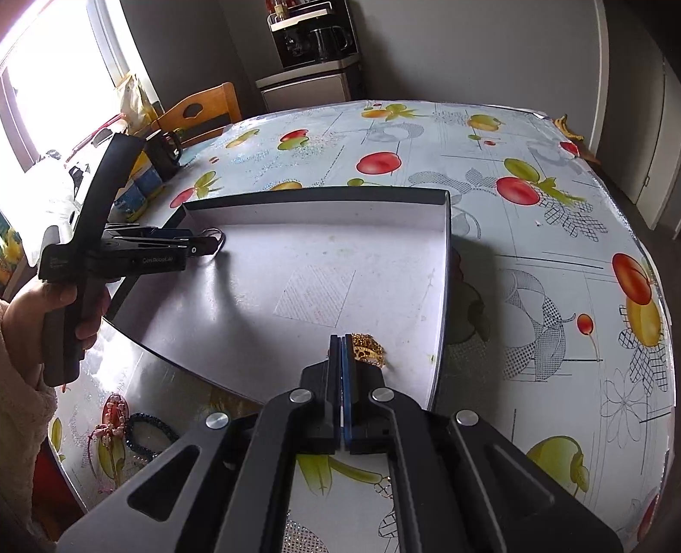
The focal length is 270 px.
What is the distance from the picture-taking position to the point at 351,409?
0.245 feet

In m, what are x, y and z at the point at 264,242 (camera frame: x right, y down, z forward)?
(-0.072, -0.033, 0.244)

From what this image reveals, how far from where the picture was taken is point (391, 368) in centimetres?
14.8

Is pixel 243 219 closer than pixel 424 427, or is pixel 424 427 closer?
pixel 424 427

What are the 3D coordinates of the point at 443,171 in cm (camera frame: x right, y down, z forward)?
(11.5, -11.7, 26.4)

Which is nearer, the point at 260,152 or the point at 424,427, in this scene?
the point at 424,427

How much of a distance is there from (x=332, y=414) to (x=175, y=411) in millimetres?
160

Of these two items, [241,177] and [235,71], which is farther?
[235,71]

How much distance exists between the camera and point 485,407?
0.397 feet

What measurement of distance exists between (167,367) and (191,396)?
0.140 feet

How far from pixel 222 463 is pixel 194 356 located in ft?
0.51

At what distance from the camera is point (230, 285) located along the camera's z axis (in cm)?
22.0

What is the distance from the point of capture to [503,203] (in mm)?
216

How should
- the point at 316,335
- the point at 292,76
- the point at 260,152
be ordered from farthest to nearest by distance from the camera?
the point at 292,76 > the point at 260,152 > the point at 316,335

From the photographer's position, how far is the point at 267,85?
2.939 feet

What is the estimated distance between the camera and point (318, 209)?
23.0cm

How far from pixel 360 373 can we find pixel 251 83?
1702 mm

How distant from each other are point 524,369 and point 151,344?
11.88 inches

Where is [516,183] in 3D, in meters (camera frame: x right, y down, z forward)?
(0.192, -0.102, 0.230)

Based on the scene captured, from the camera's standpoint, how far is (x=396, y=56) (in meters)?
0.92

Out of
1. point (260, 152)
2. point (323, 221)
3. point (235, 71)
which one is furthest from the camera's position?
point (235, 71)

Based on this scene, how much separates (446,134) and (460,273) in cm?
26.2

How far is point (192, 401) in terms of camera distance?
159mm
